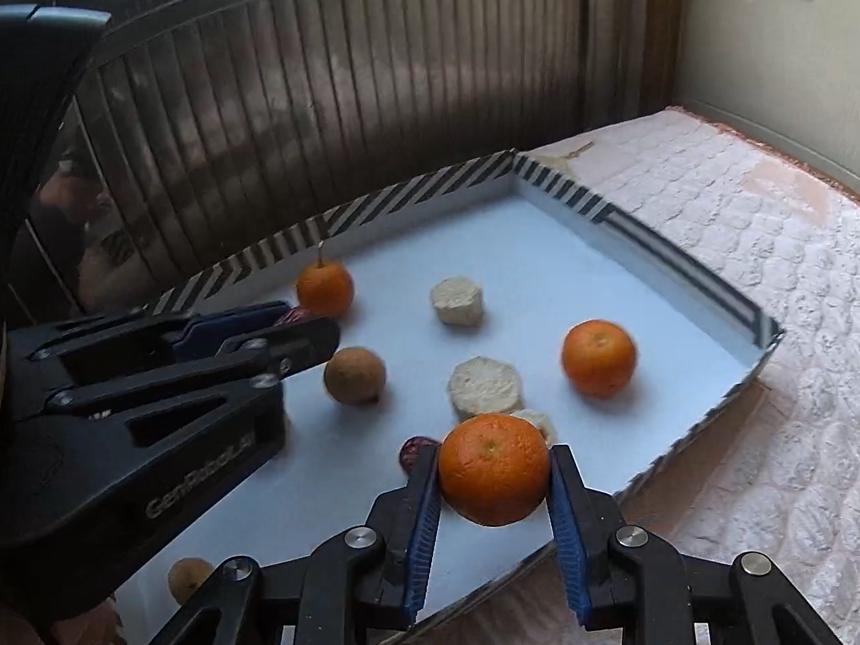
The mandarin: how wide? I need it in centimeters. around 3.0 centimeters
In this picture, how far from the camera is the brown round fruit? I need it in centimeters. around 17.1 centimeters
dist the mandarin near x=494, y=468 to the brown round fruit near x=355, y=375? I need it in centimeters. around 9.1 centimeters
